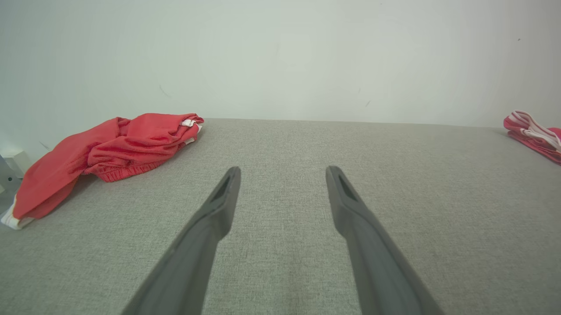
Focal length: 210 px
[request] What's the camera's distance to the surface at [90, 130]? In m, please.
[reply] About 0.310 m.
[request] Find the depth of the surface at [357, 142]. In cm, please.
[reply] About 37.0 cm.
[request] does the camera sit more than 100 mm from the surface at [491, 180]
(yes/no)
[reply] Yes.
